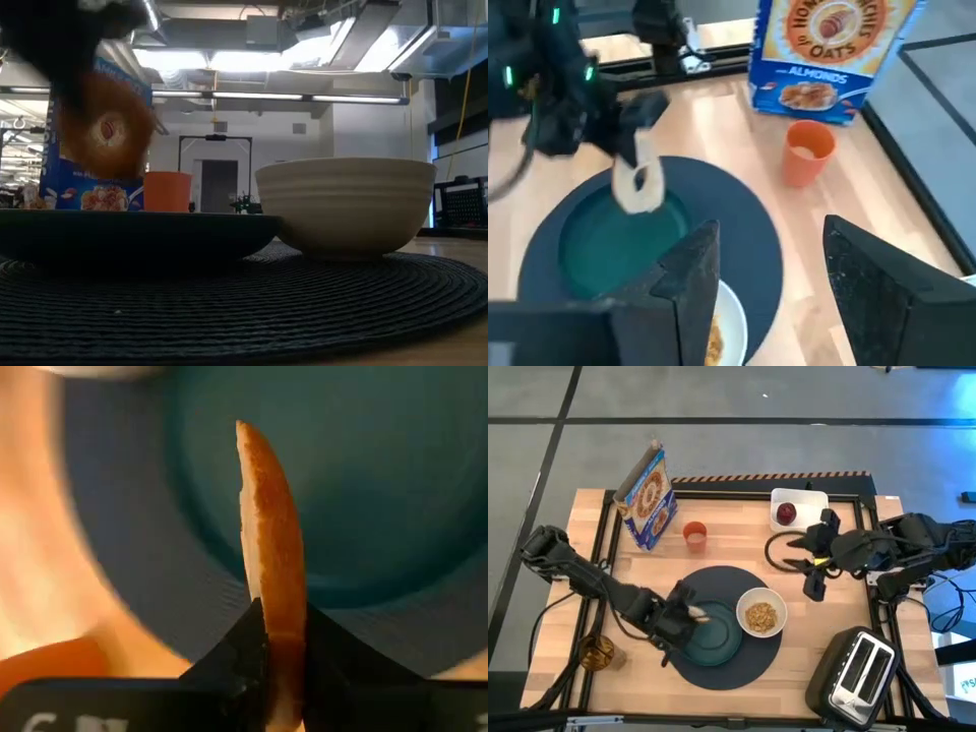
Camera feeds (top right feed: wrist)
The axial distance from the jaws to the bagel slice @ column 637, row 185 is 32.2 cm.
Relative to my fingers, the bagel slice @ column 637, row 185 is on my left.
